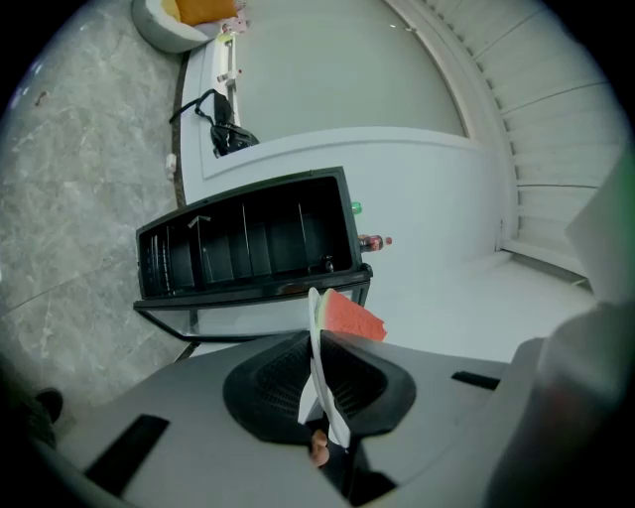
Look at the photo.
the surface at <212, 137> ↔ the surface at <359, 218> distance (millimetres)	1261
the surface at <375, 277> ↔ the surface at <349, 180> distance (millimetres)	694
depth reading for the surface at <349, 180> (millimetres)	945
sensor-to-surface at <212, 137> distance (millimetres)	818
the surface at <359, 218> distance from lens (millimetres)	976
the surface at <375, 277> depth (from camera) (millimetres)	1001
